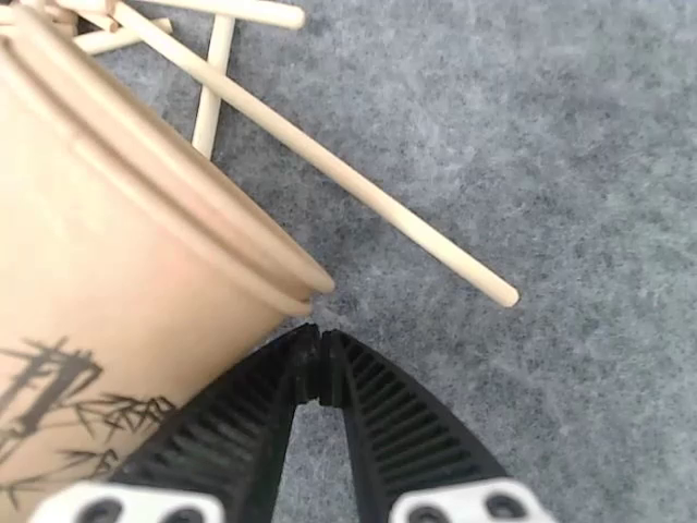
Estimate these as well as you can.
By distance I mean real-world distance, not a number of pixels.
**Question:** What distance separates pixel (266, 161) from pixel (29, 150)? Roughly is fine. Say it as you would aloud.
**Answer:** Eight centimetres

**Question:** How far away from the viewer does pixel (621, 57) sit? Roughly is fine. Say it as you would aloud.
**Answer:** Fifteen centimetres

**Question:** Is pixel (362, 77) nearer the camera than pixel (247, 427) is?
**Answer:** Nope

